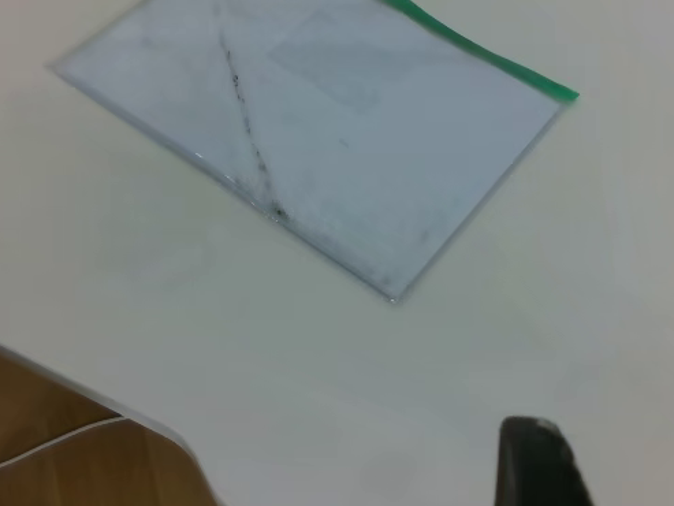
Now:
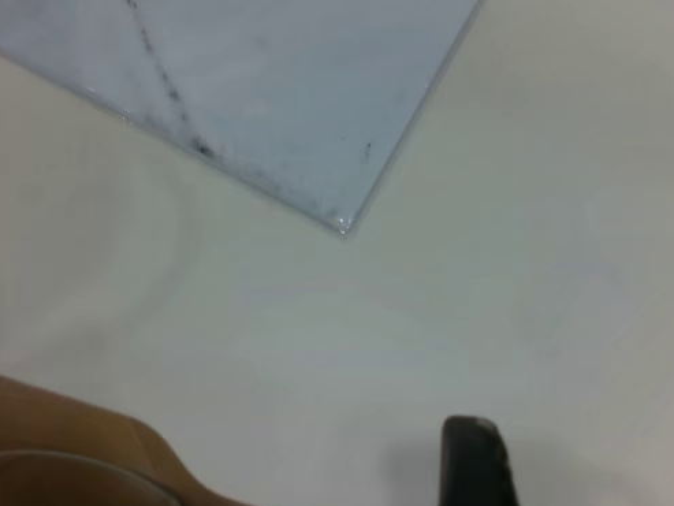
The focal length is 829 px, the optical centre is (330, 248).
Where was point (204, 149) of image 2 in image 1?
[280, 212]
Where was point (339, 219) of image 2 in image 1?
[391, 288]
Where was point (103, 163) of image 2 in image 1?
[190, 208]
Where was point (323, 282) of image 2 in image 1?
[369, 337]
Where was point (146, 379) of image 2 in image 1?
[190, 392]
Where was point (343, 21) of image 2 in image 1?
[415, 139]
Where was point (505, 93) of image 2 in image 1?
[548, 215]
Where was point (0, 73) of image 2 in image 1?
[118, 128]
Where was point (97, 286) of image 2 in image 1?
[162, 305]
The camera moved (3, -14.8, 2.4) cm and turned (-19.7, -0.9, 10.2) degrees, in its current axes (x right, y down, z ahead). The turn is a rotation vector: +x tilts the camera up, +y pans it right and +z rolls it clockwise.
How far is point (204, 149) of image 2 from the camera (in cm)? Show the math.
In image 1: (280, 212)
Lens distortion: small
Corrected for the turn = (280, 212) rotated by (19.7, 0.9, -10.2) degrees = (257, -79)
Shift in y = -79 − 149 = -228 px
Pixels from centre = -79 − 248 = -327 px
Depth = (focal length × move down − pixels from centre × move ahead) ÷ shift = (829 × (-14.8) − (-327) × 2.4) ÷ (-228) = (-12269.2 − (-784.8)) ÷ (-228) = -11484.4 ÷ (-228) = 50.4 cm
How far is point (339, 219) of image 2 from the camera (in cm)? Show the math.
In image 1: (391, 288)
Lens distortion: small
Corrected for the turn = (391, 288) rotated by (19.7, 0.9, -10.2) degrees = (387, -17)
Shift in y = -17 − 219 = -236 px
Pixels from centre = -17 − 248 = -265 px
Depth = (focal length × move down − pixels from centre × move ahead) ÷ shift = (829 × (-14.8) − (-265) × 2.4) ÷ (-236) = (-12269.2 − (-636)) ÷ (-236) = -11633.2 ÷ (-236) = 49.3 cm
